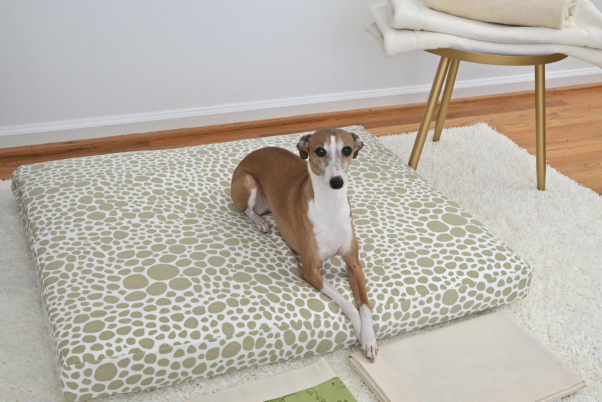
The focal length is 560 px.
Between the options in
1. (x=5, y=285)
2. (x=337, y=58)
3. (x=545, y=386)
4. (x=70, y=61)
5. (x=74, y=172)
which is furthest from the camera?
(x=337, y=58)

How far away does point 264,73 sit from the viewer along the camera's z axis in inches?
117

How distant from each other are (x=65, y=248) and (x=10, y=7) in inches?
51.6

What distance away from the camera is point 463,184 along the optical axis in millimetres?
2457

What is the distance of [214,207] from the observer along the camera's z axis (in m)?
1.99

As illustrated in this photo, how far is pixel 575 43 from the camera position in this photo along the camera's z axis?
2049 mm

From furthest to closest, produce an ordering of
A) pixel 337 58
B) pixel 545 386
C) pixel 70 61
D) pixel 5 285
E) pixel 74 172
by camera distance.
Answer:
1. pixel 337 58
2. pixel 70 61
3. pixel 74 172
4. pixel 5 285
5. pixel 545 386

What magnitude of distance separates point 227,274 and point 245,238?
209 mm

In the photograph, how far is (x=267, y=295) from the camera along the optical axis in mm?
1572

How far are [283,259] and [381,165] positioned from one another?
2.31 ft

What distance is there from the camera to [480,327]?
1.66 metres

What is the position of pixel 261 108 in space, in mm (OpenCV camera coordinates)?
(-220, -511, 3062)

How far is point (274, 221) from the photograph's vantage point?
196 cm

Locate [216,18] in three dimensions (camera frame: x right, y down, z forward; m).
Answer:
(-0.42, -0.90, 2.74)

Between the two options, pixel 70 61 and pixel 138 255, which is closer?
pixel 138 255

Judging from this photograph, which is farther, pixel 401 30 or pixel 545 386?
pixel 401 30

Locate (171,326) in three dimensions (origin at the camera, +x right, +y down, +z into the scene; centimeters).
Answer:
(-34, 33, 144)

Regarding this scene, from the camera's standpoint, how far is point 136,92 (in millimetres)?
2775

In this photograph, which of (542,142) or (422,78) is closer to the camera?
(542,142)

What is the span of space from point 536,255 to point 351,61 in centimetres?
159

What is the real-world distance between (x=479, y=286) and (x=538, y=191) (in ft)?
3.07

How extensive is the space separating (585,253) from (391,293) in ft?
2.87

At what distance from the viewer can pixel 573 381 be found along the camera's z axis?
1477 millimetres
